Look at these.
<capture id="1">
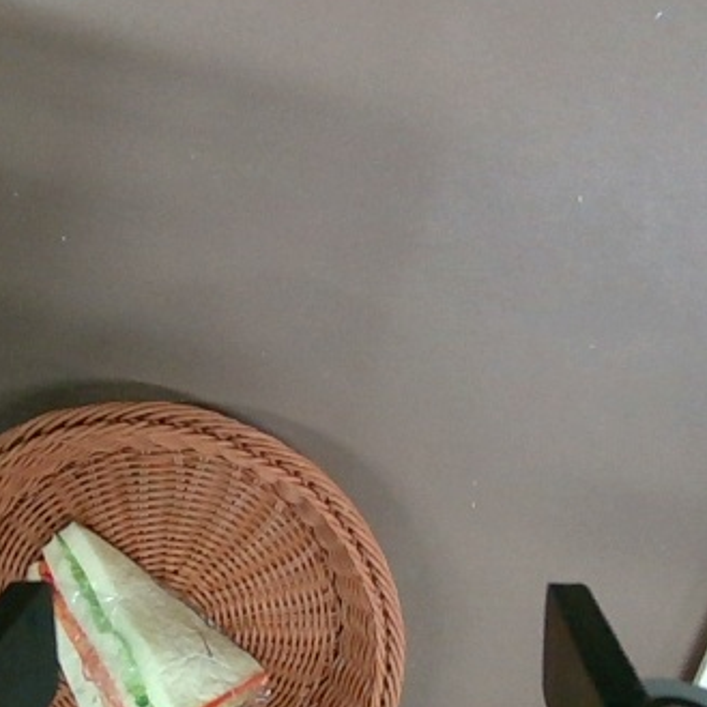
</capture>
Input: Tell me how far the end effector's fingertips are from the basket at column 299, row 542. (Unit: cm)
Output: 35.3cm.
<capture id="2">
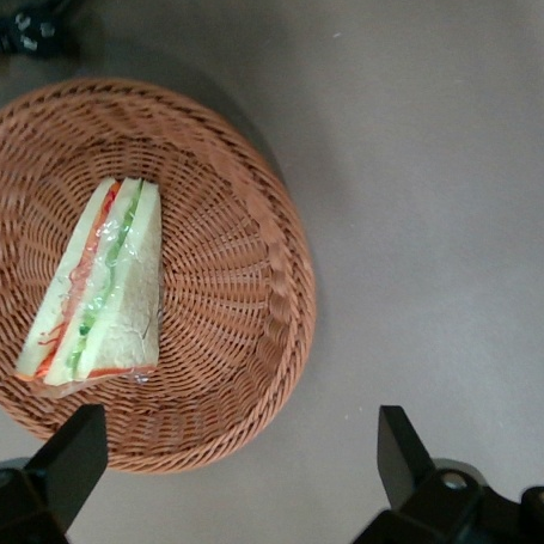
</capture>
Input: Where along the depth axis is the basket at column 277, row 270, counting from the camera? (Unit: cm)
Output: 33.7cm.
